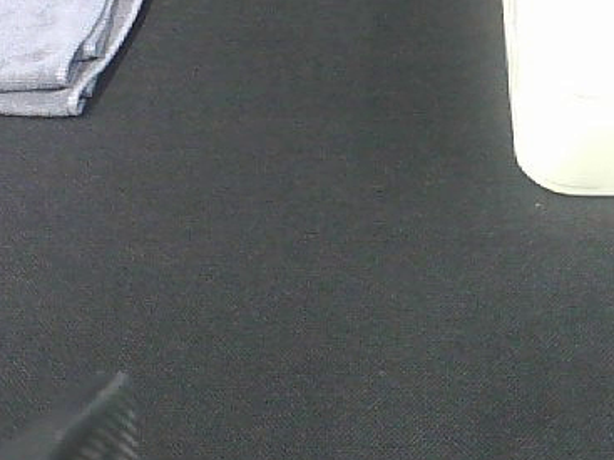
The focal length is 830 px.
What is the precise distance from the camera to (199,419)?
15.46 inches

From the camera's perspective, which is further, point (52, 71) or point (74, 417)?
point (52, 71)

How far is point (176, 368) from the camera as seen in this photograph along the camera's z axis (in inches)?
16.15

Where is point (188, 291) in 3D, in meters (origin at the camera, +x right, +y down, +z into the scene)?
(-0.061, 0.032, 0.437)

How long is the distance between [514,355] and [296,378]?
0.104 metres

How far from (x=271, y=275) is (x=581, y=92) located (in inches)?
7.07

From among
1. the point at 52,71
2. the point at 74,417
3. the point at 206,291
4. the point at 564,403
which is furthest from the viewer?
the point at 52,71

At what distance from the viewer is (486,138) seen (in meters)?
0.484

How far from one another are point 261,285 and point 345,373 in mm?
68

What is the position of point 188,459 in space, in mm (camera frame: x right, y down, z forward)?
(-52, 102, 381)

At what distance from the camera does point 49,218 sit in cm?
47.6

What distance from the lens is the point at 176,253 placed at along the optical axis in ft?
1.488

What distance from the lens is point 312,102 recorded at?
515 millimetres

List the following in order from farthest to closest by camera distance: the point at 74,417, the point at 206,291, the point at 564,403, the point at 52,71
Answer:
the point at 52,71, the point at 206,291, the point at 564,403, the point at 74,417

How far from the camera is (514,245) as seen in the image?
0.435 metres

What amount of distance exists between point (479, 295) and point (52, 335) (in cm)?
21.3

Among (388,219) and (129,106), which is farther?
(129,106)

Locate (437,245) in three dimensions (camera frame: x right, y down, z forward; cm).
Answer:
(6.9, 0.8, 44.0)

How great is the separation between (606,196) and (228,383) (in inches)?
8.88

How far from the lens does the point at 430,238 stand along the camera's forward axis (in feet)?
1.454

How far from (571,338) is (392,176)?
0.448ft

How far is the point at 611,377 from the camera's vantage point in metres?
0.383

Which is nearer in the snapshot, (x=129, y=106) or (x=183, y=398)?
(x=183, y=398)
